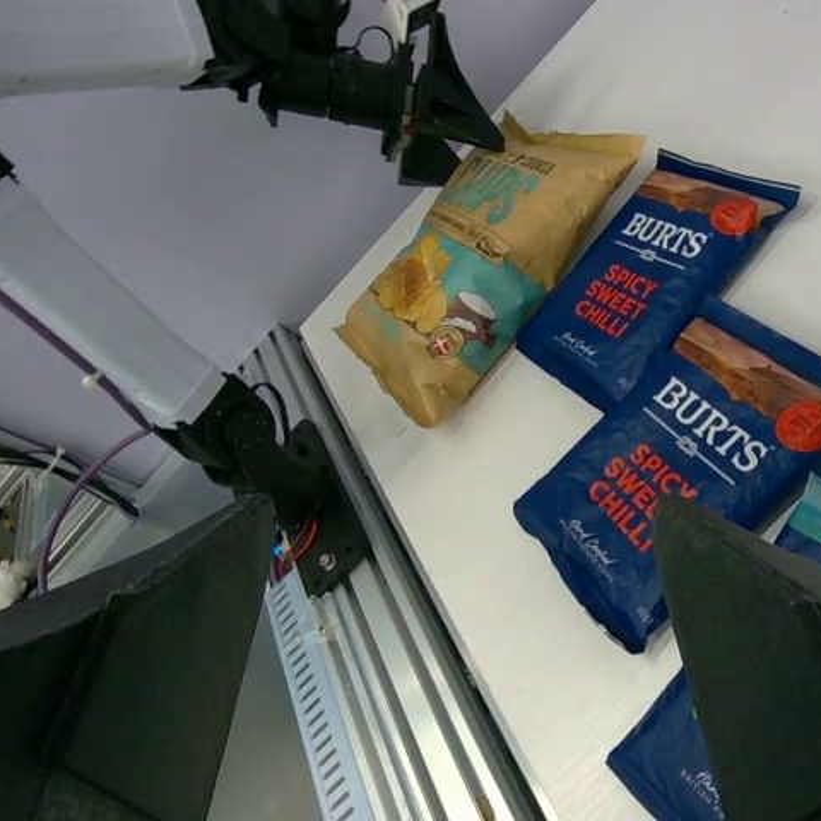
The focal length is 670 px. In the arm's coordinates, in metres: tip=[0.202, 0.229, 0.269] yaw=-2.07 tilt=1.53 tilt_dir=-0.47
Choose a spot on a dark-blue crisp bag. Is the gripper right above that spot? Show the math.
Dark-blue crisp bag: pixel (726, 423)
Going straight down, the gripper lands at: (782, 722)
Offset right in the picture ≈ 0.019 m, after correcting for the viewing angle (in raw pixels, the point is left of the landing spot)
Offset up in the picture ≈ 0.151 m
Picture right, in the arm's axes = (cos(yaw), sin(yaw)) = (cos(-2.07), sin(-2.07)) = (-0.479, -0.878)
Picture up, in the arm's axes = (-sin(yaw), cos(yaw)) = (0.878, -0.479)
Move = offset right × picture right + offset up × picture up = 0.019 × (-0.479, -0.878) + 0.151 × (0.878, -0.479) = (0.123, -0.089) m
Target = tip + move = (0.202, 0.229) + (0.123, -0.089) = (0.325, 0.140) m
Length of the move = √(0.123² + (-0.089)²) = 0.152 m
Lined up (within 0.02 m)? 0.152 ≥ 0.02, so no
